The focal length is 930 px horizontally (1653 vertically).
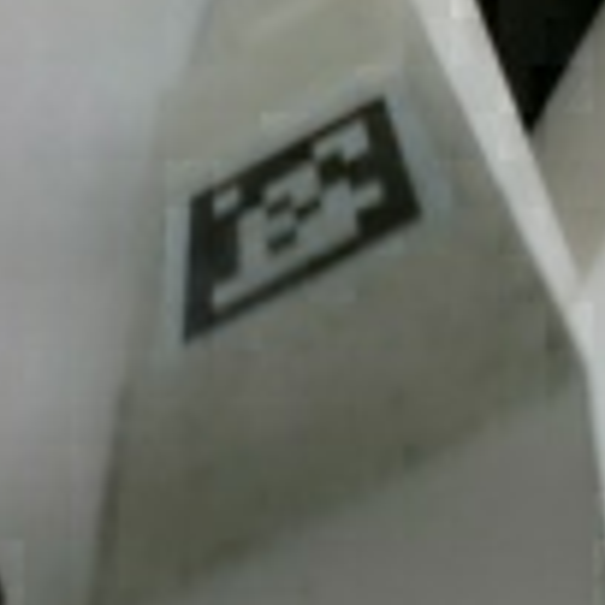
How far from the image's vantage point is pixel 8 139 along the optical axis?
0.136m

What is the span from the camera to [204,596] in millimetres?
53

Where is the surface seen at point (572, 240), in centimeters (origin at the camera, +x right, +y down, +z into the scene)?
(3.6, -0.5, 12.5)

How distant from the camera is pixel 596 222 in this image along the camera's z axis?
0.122 m

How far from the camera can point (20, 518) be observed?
14.9cm

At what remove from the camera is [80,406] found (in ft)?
0.477

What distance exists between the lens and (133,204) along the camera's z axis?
13.9 cm

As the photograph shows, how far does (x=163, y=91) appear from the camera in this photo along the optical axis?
13.7 cm

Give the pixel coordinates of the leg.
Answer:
(370, 388)

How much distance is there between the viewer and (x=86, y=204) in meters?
0.139

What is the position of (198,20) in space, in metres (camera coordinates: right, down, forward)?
(-0.015, -0.023, 0.134)
